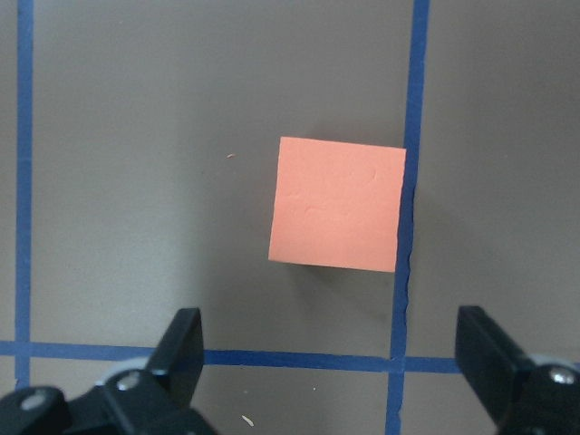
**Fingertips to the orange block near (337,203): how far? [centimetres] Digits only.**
6.3

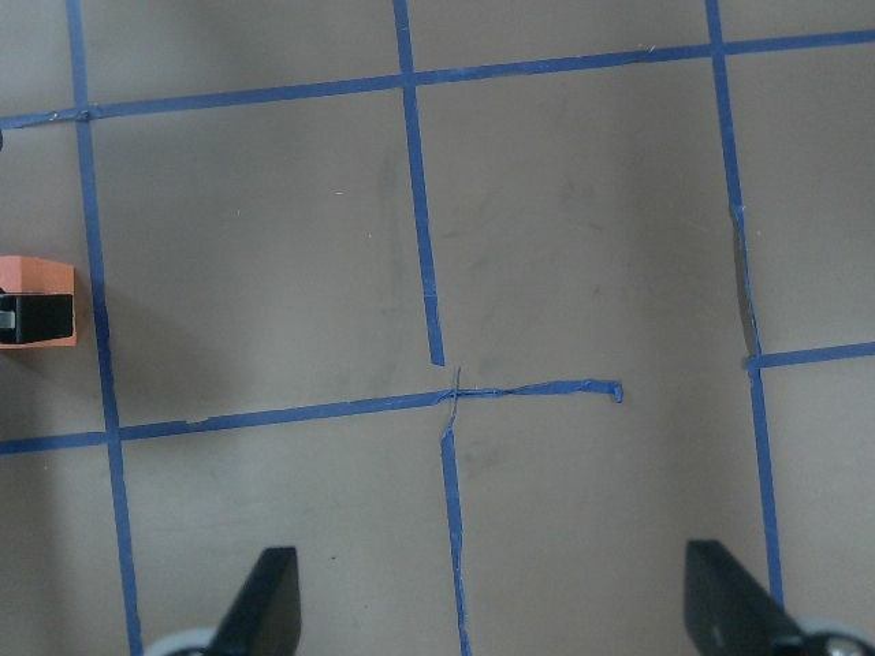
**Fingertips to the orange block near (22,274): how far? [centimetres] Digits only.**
38.2

